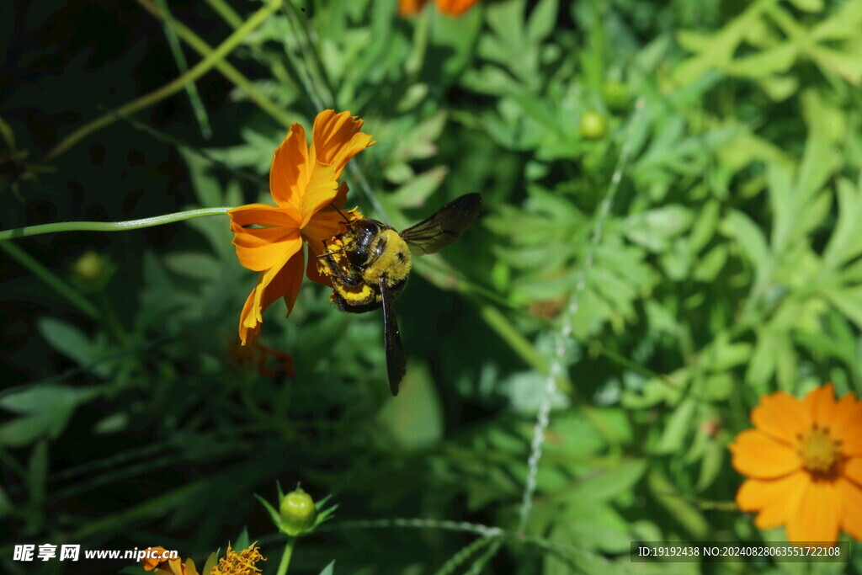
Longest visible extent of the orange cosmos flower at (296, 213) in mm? 47
